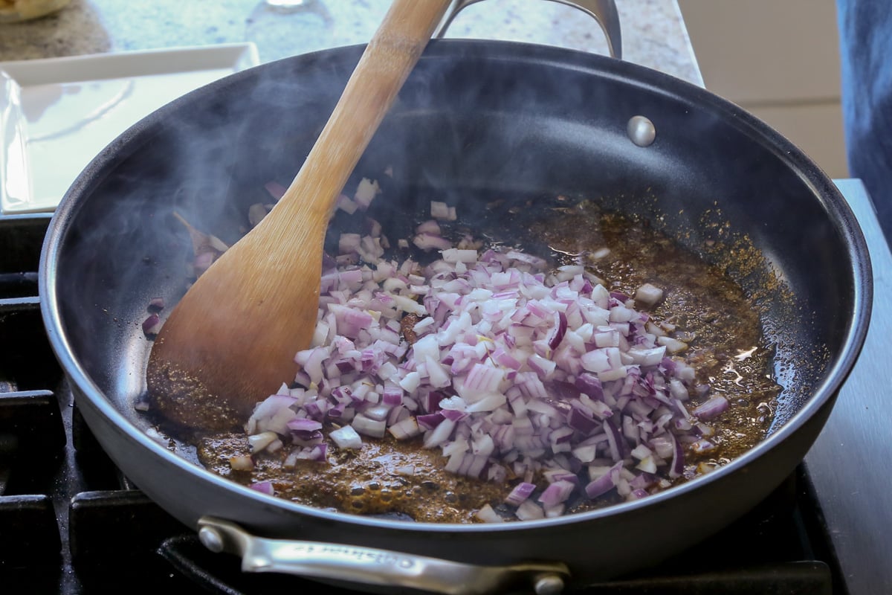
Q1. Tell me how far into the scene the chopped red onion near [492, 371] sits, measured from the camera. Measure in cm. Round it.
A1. About 48 cm.

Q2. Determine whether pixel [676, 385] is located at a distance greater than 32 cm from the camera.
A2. Yes.

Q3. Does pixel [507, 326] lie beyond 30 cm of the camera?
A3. Yes.

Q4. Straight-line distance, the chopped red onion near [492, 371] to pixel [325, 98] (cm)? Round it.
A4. About 16 cm.

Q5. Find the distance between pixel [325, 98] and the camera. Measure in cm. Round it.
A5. About 57 cm.

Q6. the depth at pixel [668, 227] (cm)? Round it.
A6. About 56 cm.

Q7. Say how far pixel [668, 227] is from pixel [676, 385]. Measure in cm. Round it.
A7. About 9 cm.

